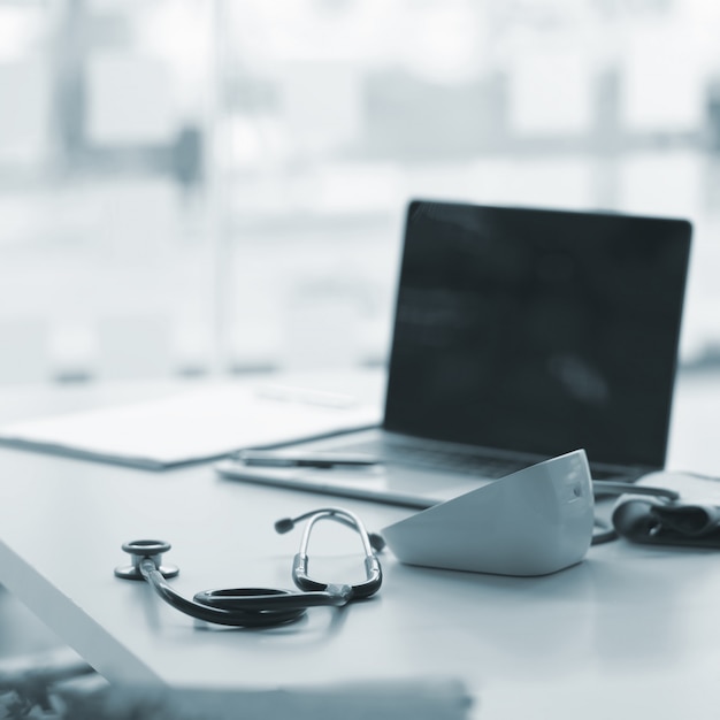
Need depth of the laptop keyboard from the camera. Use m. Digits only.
1.54
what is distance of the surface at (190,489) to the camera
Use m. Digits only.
1.46
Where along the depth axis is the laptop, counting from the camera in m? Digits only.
1.57
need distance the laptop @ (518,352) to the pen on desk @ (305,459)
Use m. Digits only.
0.20
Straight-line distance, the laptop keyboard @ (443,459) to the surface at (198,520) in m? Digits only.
0.24
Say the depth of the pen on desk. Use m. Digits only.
1.49
